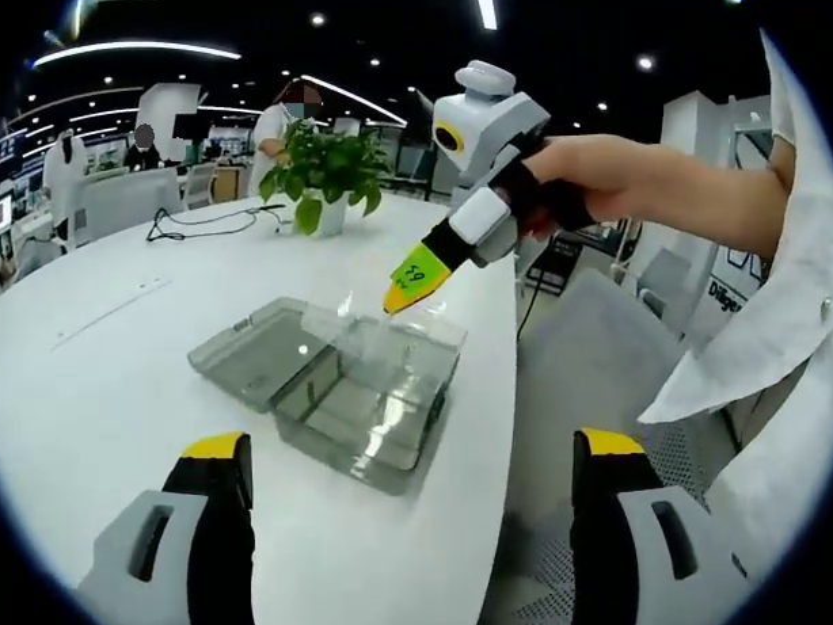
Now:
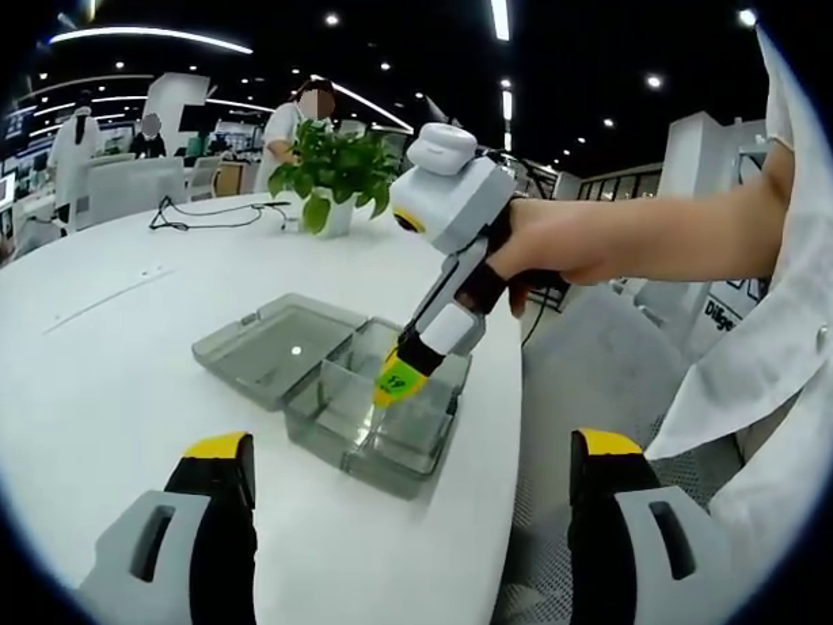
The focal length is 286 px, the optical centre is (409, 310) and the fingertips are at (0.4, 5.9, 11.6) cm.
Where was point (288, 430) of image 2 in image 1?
[279, 431]
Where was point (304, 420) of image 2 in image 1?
[293, 422]
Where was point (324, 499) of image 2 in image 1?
[317, 498]
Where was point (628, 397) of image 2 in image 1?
[623, 382]
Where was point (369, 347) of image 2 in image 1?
[358, 346]
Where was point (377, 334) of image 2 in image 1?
[365, 332]
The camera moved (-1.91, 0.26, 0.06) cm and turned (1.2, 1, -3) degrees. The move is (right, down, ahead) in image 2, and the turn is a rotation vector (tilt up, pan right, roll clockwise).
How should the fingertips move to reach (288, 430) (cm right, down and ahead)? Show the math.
In image 1: (279, 431)
Lens distortion: too large to triangulate
Estimated depth ≈ 19.5 cm
Right of the camera ≈ -9.4 cm
Down from the camera ≈ 9.4 cm
From the fingertips = (right, down, depth) − fingertips = (-9.4, 9.4, 19.5) − (0.4, 5.9, 11.6) = (-9.8, 3.5, 7.9) cm
Is that point where the fingertips would close? no
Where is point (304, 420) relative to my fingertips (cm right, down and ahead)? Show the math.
In image 1: (293, 422)
Lens distortion: too large to triangulate
Estimated depth ≈ 17.6 cm
Right of the camera ≈ -7.1 cm
Down from the camera ≈ 7.5 cm
From the fingertips = (right, down, depth) − fingertips = (-7.1, 7.5, 17.6) − (0.4, 5.9, 11.6) = (-7.5, 1.6, 6.0) cm
Is that point where the fingertips would close? no
